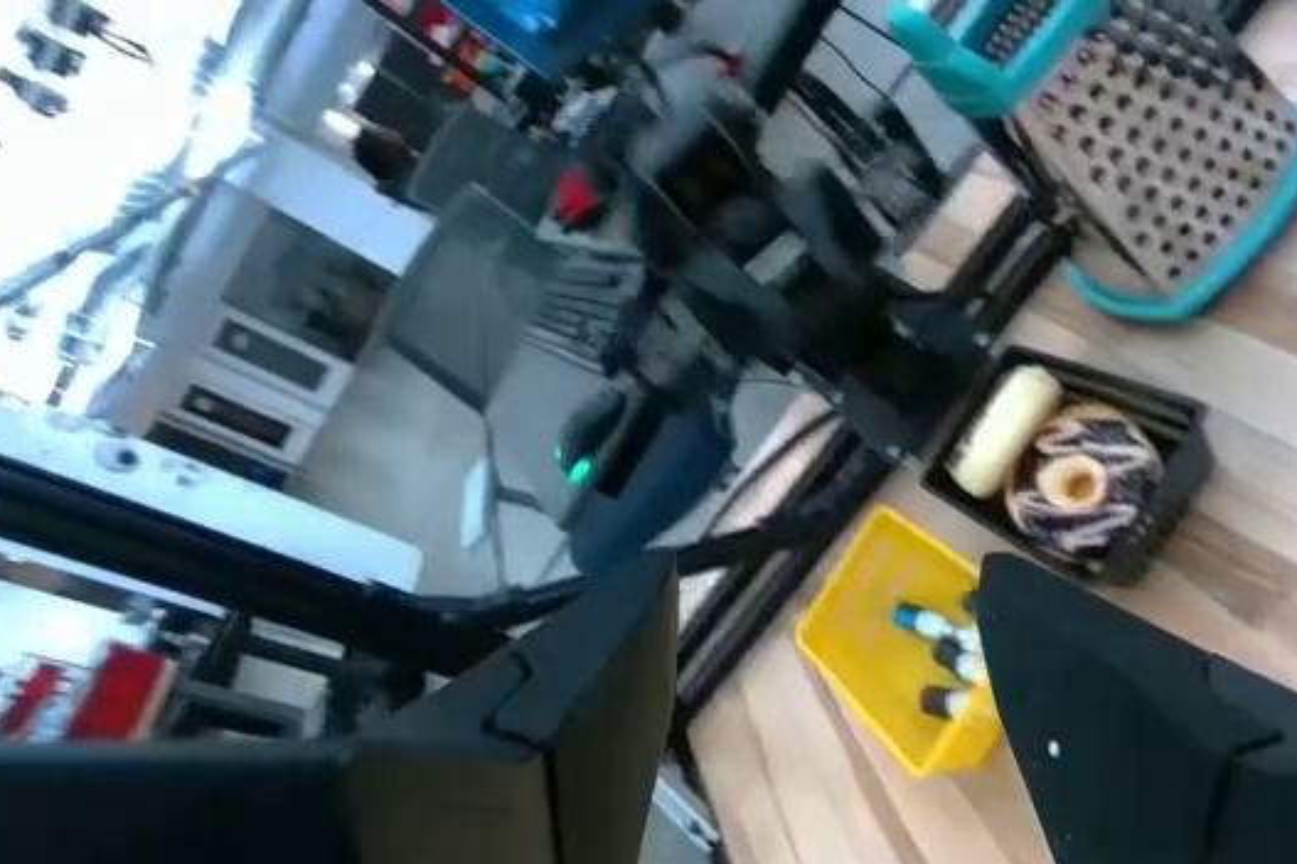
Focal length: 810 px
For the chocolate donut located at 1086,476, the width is seven centimetres.
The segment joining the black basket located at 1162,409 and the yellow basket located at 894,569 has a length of twenty-one centimetres.
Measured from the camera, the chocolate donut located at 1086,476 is forty-four centimetres away.
